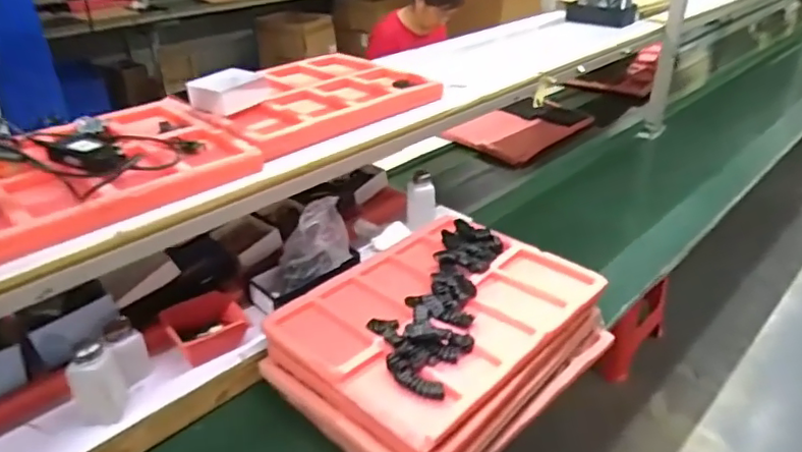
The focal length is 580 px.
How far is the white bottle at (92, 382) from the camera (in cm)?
83.7
